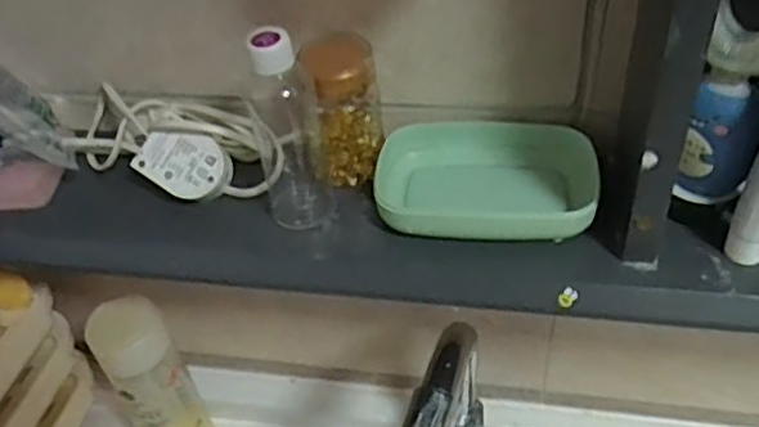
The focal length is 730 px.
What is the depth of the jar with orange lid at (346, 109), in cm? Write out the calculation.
Edge pixels: (329, 33), (367, 181)
Physical size ≈ 9.2 cm
Size in the image = √((367 - 329)² + (181 - 33)²) = 153 px
Depth = focal length · physical size / size in the image = 730 · 9.2 / 153 = 43.9 cm
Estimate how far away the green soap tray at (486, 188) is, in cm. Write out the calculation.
Edge pixels: (373, 178), (600, 182)
Physical size ≈ 13.5 cm
Size in the image = √((600 - 373)² + (182 - 178)²) = 227 px
Depth = focal length · physical size / size in the image = 730 · 13.5 / 227 = 43.4 cm
